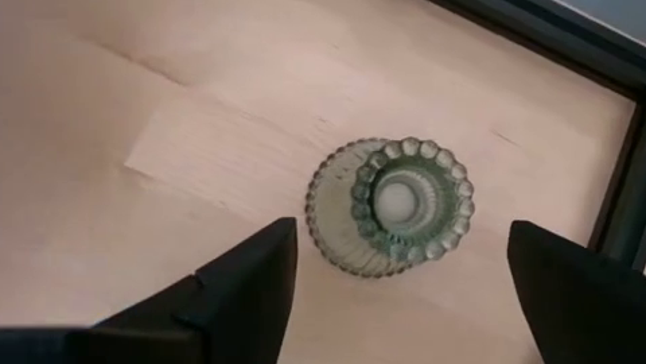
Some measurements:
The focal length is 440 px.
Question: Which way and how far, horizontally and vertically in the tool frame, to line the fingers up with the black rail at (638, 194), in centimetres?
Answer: 13.0 cm to the right; 3.7 cm down

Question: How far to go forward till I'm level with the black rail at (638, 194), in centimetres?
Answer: Approx. 11.0 cm

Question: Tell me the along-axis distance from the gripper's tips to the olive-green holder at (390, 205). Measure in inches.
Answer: Approx. 1.0 in

